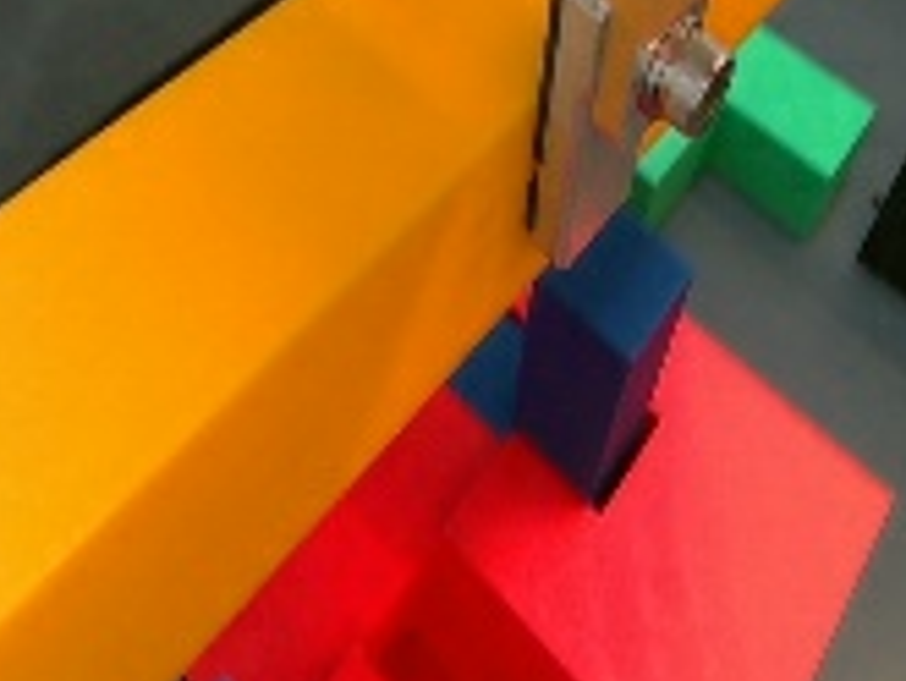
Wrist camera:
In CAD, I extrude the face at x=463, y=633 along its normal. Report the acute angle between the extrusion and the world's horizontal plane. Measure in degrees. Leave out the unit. 3
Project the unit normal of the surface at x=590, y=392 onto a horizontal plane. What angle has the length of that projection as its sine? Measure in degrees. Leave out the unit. 89
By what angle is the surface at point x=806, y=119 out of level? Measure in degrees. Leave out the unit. 1
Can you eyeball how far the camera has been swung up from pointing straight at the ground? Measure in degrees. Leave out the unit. 35
